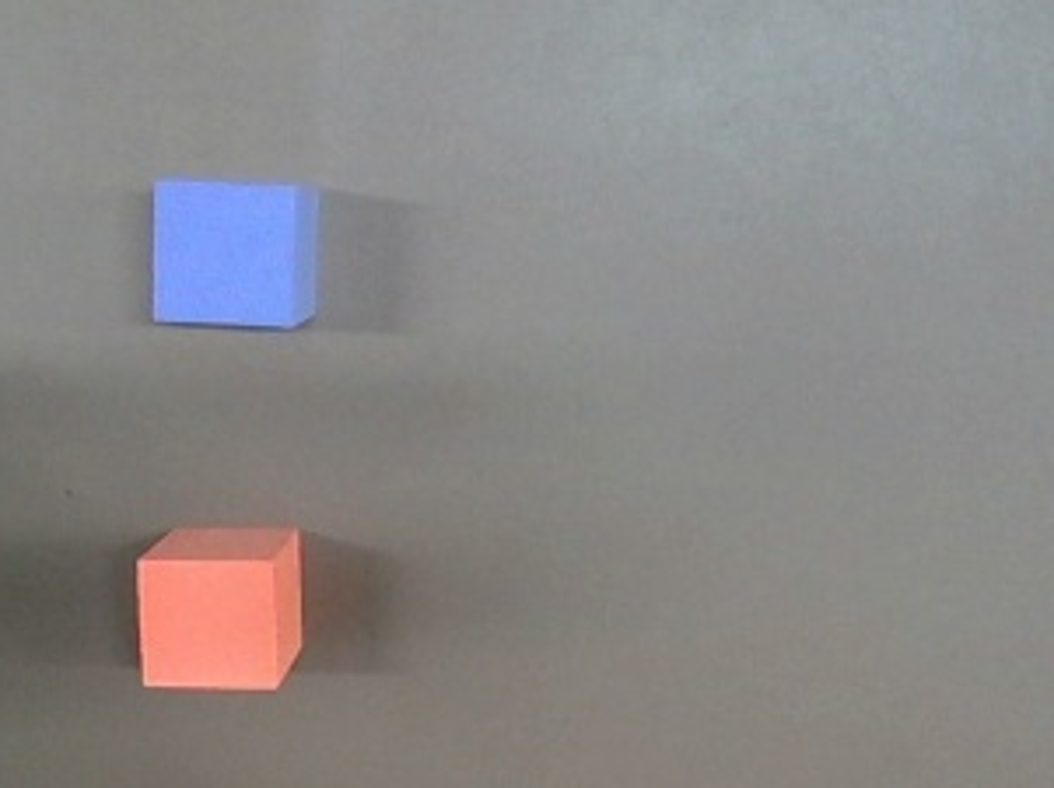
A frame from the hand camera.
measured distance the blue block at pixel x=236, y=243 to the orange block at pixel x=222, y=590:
155 millimetres.
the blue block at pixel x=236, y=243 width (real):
69 millimetres.
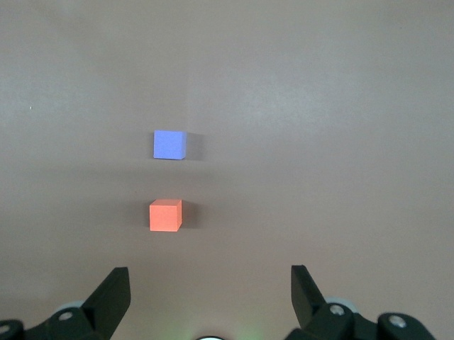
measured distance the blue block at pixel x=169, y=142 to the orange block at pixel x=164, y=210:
156 millimetres.
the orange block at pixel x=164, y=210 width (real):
70 millimetres.
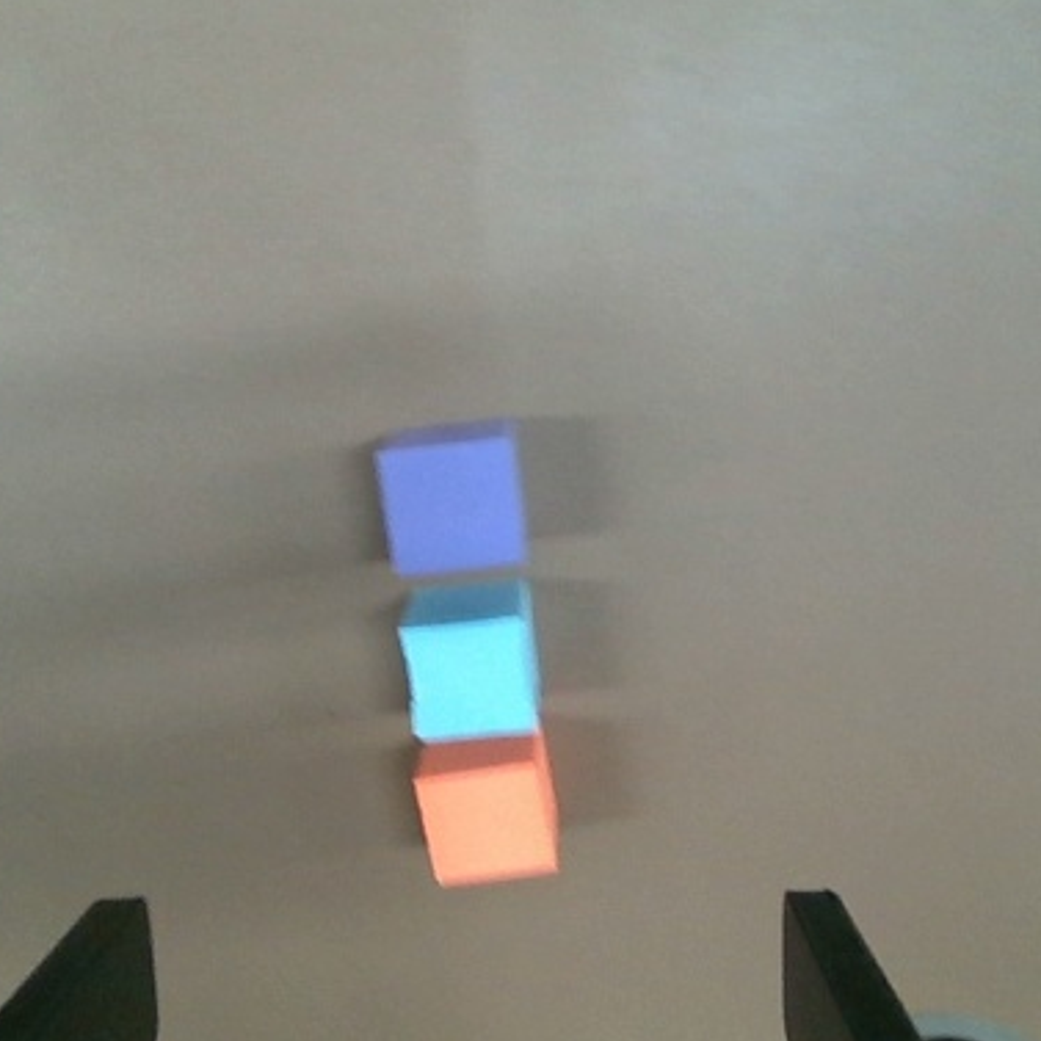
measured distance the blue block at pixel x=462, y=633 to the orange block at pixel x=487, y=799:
91 millimetres.
